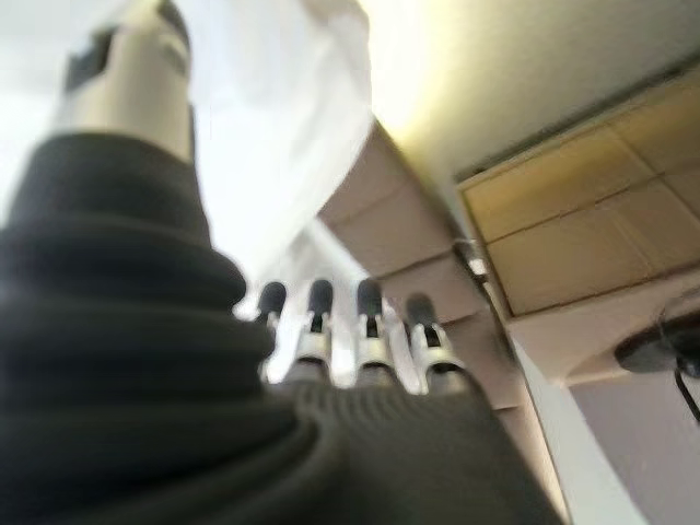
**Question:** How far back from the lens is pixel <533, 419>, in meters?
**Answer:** approx. 0.696 m

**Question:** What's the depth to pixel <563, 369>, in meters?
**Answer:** approx. 0.618 m

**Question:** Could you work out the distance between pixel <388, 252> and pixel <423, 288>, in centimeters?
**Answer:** approx. 12.8 cm

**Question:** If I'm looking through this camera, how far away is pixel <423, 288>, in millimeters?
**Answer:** approx. 642 mm

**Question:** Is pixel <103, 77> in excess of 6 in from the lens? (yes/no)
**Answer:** no

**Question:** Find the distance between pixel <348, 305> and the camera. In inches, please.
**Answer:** approx. 21.8 in

